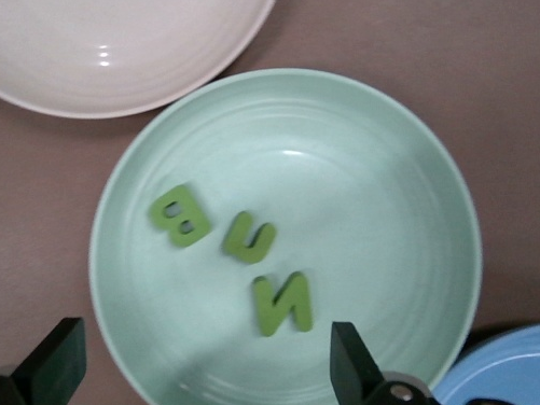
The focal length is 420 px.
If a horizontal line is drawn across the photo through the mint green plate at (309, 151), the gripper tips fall below it.
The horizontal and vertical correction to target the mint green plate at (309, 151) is 5.1 centimeters right and 7.4 centimeters up.
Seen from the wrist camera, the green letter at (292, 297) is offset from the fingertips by 4.1 centimeters right.
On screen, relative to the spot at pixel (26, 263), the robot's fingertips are lower.
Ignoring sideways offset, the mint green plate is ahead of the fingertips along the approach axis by 7.0 centimeters.
